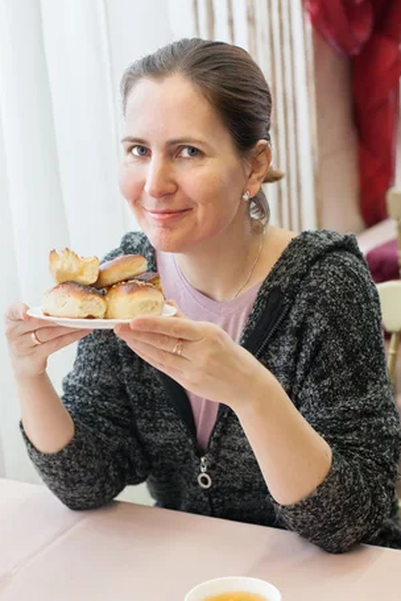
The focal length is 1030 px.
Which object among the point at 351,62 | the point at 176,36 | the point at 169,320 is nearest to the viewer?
the point at 169,320

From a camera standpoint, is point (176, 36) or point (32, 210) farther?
point (176, 36)

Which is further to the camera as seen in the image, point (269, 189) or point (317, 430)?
point (269, 189)

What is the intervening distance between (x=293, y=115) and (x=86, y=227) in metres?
1.16

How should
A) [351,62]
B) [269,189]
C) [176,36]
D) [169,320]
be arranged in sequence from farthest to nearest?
[351,62] > [269,189] > [176,36] > [169,320]

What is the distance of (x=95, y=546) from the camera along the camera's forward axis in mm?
1180

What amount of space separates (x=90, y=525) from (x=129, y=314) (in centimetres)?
34

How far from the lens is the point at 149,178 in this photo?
1.20m

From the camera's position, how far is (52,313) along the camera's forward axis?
106 cm

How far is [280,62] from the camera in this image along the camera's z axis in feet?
8.97

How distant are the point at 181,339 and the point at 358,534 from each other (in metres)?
0.32

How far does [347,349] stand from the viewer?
1253 mm

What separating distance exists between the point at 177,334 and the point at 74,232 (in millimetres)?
863

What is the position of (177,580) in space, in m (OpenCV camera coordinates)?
(-0.02, 0.29, 1.08)

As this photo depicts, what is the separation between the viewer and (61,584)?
3.58ft

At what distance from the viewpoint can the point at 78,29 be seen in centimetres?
180

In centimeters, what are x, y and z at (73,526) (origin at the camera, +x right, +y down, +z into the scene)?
(-15, 27, 124)

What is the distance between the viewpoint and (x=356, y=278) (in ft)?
4.31

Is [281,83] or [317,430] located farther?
[281,83]

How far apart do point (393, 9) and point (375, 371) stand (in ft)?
7.62

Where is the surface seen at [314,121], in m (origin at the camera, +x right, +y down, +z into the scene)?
(0.33, -0.51, 2.94)

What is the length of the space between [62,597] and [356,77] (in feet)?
8.85

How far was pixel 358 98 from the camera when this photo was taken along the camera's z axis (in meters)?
3.47
